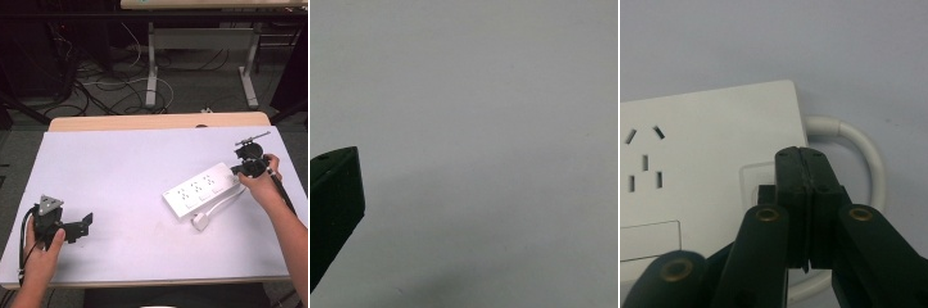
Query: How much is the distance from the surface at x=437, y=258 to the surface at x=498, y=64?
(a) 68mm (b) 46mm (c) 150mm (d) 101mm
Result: c
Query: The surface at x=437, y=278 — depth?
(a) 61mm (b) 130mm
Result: b
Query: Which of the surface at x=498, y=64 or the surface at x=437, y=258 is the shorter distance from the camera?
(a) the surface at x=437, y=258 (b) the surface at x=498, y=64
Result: a
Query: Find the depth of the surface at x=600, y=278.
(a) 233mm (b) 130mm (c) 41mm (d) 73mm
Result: b
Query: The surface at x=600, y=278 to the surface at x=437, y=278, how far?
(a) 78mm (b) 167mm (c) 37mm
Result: a
